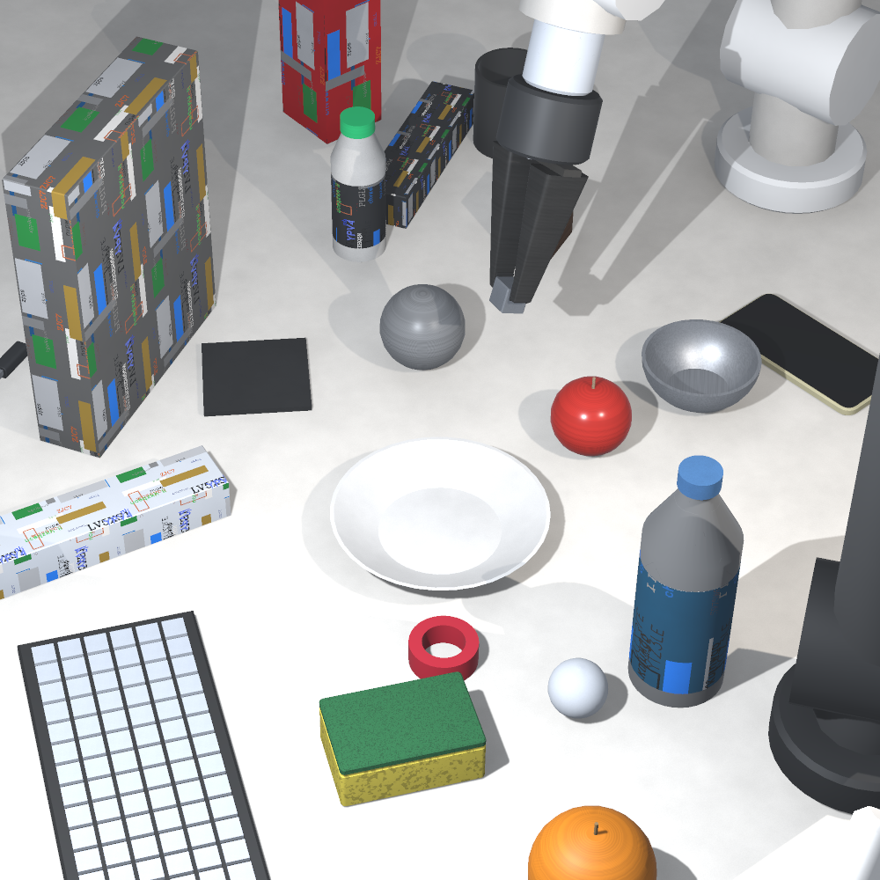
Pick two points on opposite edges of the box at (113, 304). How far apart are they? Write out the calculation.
Actual span ≈ 28.3 cm
Opposite edges: (97, 79), (122, 428)
Span in pixels = √((122 − 97)² + (428 − 79)²) = 350 px
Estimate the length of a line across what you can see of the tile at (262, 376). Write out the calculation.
Actual span ≈ 8.7 cm
Opposite edges: (202, 380), (308, 374)
Span in pixels = √((308 − 202)² + (380 − 374)²) = 106 px
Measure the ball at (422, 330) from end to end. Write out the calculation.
Actual span ≈ 7.0 cm
Opposite edges: (422, 284), (422, 370)
Span in pixels = 370 − 284 = 86 px
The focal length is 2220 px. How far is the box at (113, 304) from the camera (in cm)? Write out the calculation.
Depth = focal length × actual span ÷ span in pixels = 2220 × 28.3 ÷ 350 = 179.5 cm
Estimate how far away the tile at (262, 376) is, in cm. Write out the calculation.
Depth = focal length × actual span ÷ span in pixels = 2220 × 8.7 ÷ 106 = 182.2 cm
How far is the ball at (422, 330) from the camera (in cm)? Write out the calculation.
Depth = focal length × actual span ÷ span in pixels = 2220 × 7.0 ÷ 86 = 180.7 cm
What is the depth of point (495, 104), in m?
2.05
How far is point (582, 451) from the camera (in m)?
1.76
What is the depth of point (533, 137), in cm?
166.1
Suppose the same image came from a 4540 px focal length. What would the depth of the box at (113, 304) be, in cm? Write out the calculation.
Depth = focal length × actual span ÷ span in pixels = 4540 × 28.3 ÷ 350 = 367.1 cm
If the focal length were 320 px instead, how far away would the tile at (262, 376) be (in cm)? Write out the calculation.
Depth = focal length × actual span ÷ span in pixels = 320 × 8.7 ÷ 106 = 26.3 cm
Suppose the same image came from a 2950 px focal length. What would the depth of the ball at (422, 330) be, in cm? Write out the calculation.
Depth = focal length × actual span ÷ span in pixels = 2950 × 7.0 ÷ 86 = 240.1 cm
